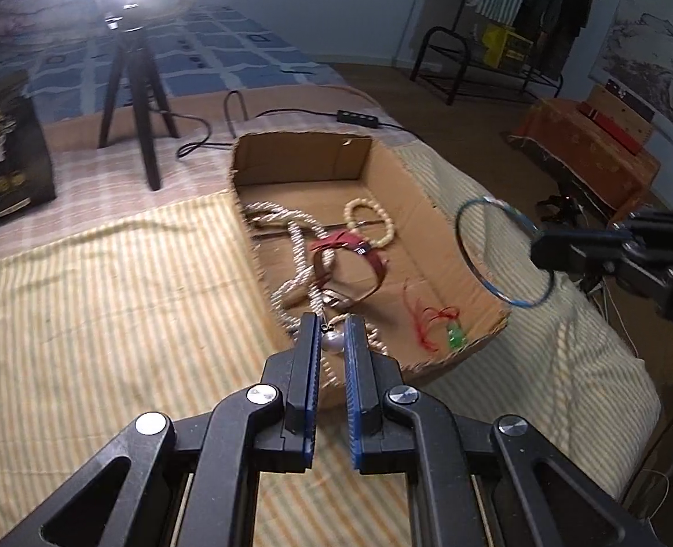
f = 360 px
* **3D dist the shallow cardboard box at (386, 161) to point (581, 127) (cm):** 148.4
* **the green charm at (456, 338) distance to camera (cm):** 30.1
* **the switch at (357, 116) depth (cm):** 53.9
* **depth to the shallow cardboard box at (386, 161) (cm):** 38.1
